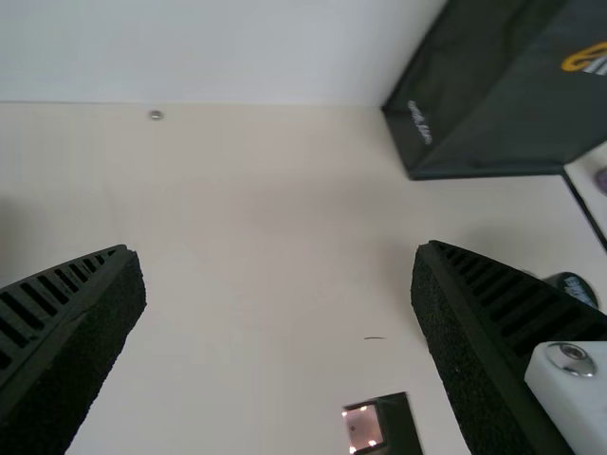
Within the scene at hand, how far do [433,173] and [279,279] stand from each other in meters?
0.262

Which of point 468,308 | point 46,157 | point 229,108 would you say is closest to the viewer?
point 468,308

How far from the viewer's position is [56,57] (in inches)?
14.48

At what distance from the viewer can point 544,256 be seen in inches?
19.70

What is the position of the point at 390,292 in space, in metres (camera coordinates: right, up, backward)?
(0.098, -0.080, -0.417)

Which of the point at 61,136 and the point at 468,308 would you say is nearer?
the point at 468,308

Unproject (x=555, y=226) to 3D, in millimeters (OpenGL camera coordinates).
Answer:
(365, -7, -532)

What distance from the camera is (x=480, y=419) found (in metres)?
0.072

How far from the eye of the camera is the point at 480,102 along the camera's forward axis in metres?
0.382

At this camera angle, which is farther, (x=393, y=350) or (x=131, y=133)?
(x=131, y=133)

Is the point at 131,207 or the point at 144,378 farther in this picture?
the point at 131,207

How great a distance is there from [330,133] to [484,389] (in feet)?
1.495

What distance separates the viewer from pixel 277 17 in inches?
15.13

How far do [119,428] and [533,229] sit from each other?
54.6cm

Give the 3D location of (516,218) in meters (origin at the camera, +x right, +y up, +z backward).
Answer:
(0.300, 0.004, -0.518)

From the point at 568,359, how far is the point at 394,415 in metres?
0.342

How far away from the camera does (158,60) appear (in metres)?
0.397

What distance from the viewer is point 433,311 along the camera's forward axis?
0.099 meters

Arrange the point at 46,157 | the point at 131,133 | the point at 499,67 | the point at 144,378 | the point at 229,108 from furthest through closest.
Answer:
the point at 229,108 > the point at 131,133 > the point at 46,157 > the point at 499,67 > the point at 144,378

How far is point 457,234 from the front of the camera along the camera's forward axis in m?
0.479

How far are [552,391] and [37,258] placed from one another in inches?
15.83

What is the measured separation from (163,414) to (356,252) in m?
0.250

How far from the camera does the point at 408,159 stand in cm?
49.8
